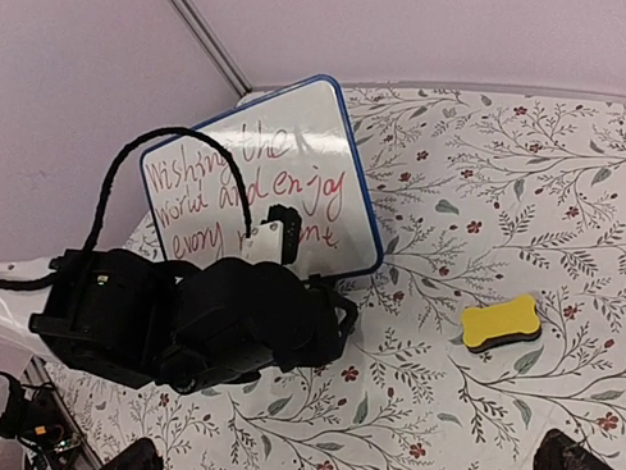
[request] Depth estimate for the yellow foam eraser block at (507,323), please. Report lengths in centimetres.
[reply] I'd estimate 35.6 cm.
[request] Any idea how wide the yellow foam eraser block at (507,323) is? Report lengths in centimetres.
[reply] 3.5 cm or so.
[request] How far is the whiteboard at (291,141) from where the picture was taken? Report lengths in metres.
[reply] Roughly 0.450 m.
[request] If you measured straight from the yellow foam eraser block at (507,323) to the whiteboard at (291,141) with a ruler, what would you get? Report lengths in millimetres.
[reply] I get 280 mm.
